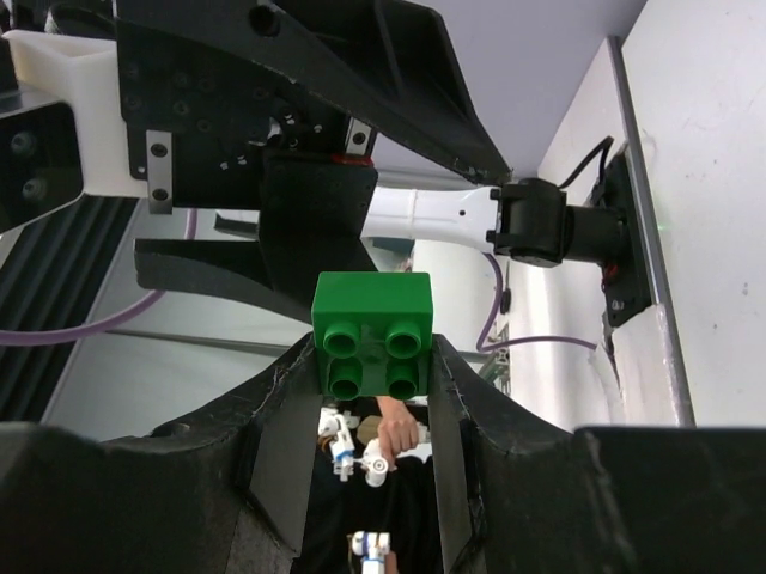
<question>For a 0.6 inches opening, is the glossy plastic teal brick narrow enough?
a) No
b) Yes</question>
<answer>a) No</answer>
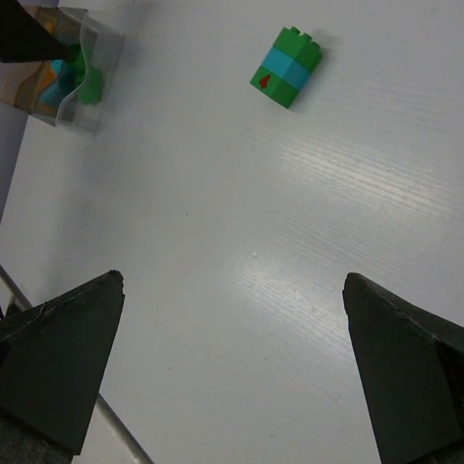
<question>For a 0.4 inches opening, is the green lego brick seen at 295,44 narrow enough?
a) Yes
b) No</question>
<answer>b) No</answer>
